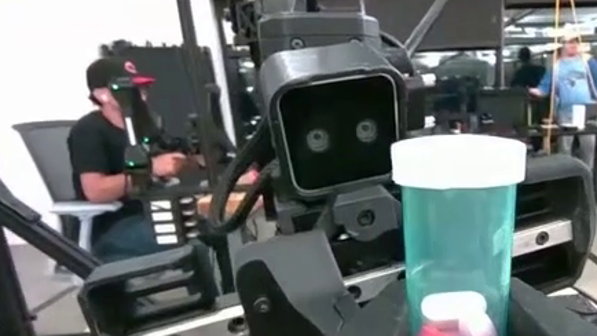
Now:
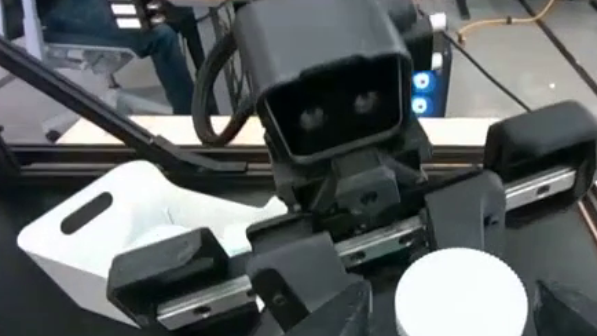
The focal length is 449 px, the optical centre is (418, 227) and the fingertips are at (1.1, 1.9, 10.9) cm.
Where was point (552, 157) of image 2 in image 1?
[549, 212]
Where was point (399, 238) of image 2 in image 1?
[398, 274]
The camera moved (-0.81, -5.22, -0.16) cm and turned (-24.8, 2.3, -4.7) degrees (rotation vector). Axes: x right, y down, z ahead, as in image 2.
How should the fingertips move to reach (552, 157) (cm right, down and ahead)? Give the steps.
Match in image 1: (549, 212)
Lens distortion: small
Without the rotation = (549, 212) rotated by (24.8, -2.3, 4.7) degrees = (552, 15)
Shift in y = 15 - 157 = -142 px
Pixels from centre = 15 - 227 = -212 px
Depth = (focal length * move down - pixels from centre * move ahead) / shift = (449 * (-5.22) - (-212) * (-0.16)) / (-142) = (-2343.78 - 33.92) / (-142) = -2377.7 / (-142) = 16.7 cm
Right of the camera = (x - centre x) * depth / focal length = (552 - 418) * 16.7 / 449 = 5.0 cm
Down from the camera = (y - centre y) * depth / focal length = (157 - 227) * 16.7 / 449 = -2.6 cm
From the fingertips = (right, down, depth) - fingertips = (5.0, -2.6, 16.7) - (1.1, 1.9, 10.9) = (3.9, -4.5, 5.8) cm
Would the fingertips close on that exact spot? no
